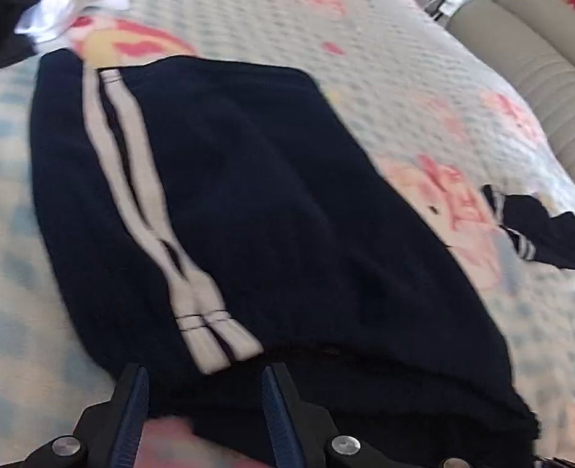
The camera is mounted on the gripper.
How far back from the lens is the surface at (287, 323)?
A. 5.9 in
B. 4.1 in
A. 5.9 in
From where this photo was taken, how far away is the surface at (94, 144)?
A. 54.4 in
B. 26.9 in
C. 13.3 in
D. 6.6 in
D. 6.6 in
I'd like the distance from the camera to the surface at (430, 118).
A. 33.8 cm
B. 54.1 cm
B. 54.1 cm
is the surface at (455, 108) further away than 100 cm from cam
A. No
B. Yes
A. No
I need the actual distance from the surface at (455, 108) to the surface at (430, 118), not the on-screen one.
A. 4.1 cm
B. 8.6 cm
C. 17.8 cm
C. 17.8 cm
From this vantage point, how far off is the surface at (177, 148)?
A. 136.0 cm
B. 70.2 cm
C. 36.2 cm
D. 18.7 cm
D. 18.7 cm
